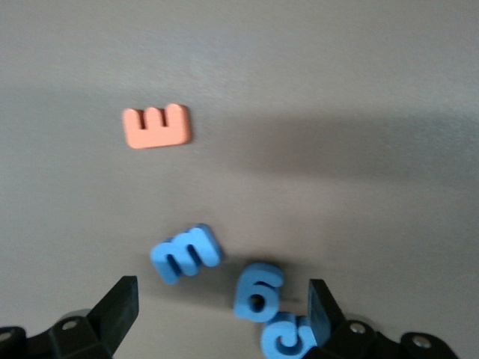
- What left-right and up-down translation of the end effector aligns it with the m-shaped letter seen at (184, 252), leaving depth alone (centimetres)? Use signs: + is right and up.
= [-2.1, 2.4]
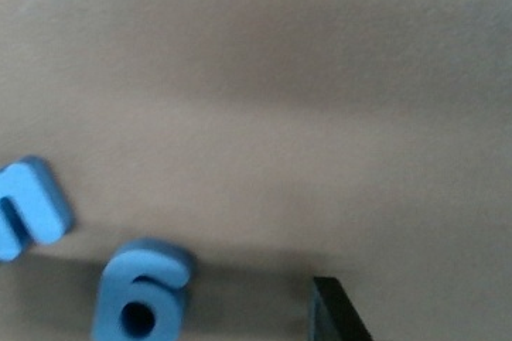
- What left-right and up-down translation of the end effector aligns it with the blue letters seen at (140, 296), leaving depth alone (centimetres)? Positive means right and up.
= [-0.1, 0.9]
